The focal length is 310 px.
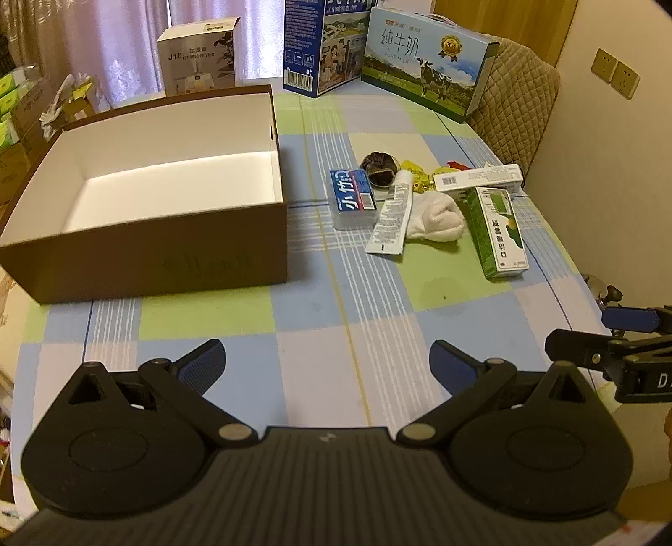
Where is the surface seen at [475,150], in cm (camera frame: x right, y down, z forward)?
(28.8, -22.7, 53.5)

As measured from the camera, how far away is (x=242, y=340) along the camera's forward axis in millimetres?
290

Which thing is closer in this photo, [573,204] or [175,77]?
[175,77]

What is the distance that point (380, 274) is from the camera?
1.152 feet

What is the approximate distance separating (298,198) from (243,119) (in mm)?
146

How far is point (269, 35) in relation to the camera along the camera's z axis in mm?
1200

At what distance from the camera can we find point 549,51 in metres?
0.62

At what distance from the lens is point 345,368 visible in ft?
0.93

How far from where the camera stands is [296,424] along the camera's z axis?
24.7 centimetres

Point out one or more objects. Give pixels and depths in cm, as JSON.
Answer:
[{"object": "white appliance box", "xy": [198, 54], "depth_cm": 39.9}, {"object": "blue pack", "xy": [352, 198], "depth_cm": 37.6}, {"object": "white tube", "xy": [392, 216], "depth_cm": 38.3}, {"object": "empty brown box", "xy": [159, 198], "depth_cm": 38.9}, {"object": "green-and-white carton", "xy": [500, 232], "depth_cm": 34.6}, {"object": "long white carton", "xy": [479, 178], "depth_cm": 36.6}]

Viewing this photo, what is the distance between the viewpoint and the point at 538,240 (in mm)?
411

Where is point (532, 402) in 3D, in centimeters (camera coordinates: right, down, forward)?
(5.2, 3.4, 6.1)

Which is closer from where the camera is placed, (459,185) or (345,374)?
(345,374)

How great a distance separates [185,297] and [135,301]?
0.06 m

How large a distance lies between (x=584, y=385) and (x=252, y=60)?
169.9cm

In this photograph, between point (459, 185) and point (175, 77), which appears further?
point (175, 77)

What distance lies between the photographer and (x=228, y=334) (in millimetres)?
292

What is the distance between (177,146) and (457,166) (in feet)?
1.44
